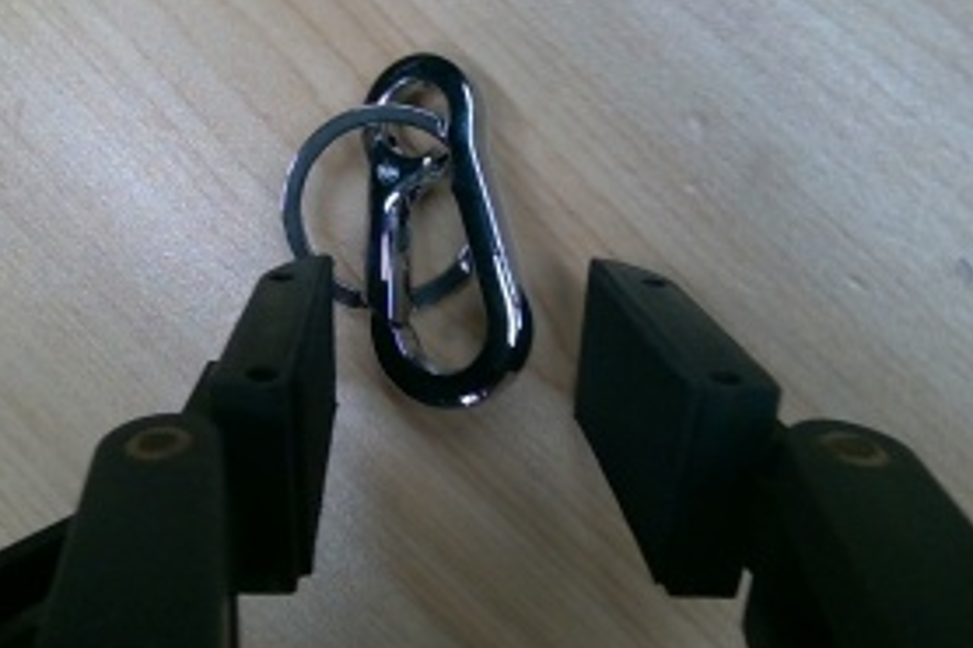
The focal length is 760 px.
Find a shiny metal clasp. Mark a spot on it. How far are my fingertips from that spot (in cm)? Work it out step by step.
Where the fingertips would meet: at (457, 338), depth ≈ 11.2 cm
Shiny metal clasp: at (407, 173), depth ≈ 11.0 cm
Ahead = object depth − fingertip depth = 11.0 − 11.2 = -0.2 cm
Right of the fingertips ≈ -0.7 cm
Down from the fingertips ≈ -2.4 cm
Total distance = √(ahead² + right² + down²) = √((-0.2)² + (-0.7)² + (-2.4)²) = 2.5 cm
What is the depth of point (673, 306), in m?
0.082
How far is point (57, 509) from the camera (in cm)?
12.5
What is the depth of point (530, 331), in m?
0.110
